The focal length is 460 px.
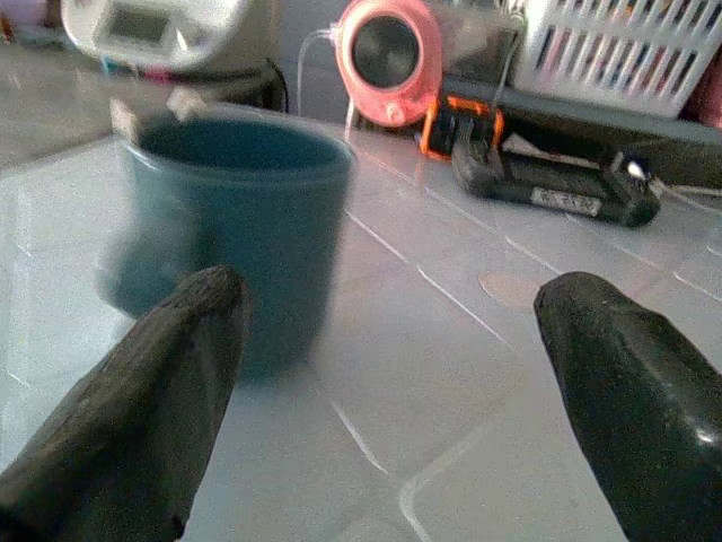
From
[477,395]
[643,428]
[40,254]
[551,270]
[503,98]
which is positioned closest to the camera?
[643,428]

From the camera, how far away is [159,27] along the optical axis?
667 mm

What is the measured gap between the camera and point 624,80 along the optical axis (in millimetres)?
533

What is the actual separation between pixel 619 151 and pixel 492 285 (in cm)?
32.5

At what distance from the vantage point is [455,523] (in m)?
0.146

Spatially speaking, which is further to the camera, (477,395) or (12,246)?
(12,246)

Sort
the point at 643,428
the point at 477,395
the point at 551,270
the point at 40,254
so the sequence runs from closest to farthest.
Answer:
the point at 643,428 < the point at 477,395 < the point at 40,254 < the point at 551,270

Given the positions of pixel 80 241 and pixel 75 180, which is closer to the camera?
pixel 80 241

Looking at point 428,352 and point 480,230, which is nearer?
point 428,352

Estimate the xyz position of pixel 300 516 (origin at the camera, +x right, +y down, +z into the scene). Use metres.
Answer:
(-0.018, 0.078, 0.139)

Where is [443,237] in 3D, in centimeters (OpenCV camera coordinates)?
(6.3, -2.0, 34.3)

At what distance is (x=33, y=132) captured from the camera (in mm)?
397

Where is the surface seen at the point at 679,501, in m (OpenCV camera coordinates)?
(0.043, 0.032, 0.060)

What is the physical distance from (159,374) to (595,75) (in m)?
0.611

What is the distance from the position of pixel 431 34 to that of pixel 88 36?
0.515 metres

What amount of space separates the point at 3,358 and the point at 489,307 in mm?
230

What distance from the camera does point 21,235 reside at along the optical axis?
0.252 metres

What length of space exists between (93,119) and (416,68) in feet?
1.158

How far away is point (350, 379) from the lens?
0.194 m

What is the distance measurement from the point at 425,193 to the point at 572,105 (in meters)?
0.274

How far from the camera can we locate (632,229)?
42.3 cm

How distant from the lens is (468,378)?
20.8 centimetres

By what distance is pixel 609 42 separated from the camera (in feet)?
1.692
